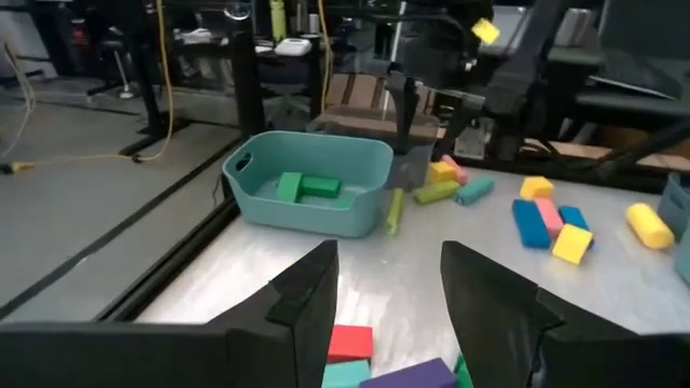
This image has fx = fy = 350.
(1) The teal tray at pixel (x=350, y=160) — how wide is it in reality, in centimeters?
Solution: Somewhere near 20.3 cm.
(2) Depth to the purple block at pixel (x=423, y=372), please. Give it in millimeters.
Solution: 272 mm.
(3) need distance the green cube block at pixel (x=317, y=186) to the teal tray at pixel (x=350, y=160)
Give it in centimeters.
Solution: Roughly 6.3 cm in a straight line.
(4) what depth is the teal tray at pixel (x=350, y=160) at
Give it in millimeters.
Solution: 512 mm or so.
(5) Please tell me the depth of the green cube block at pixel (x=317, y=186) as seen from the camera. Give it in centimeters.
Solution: About 50.6 cm from the camera.
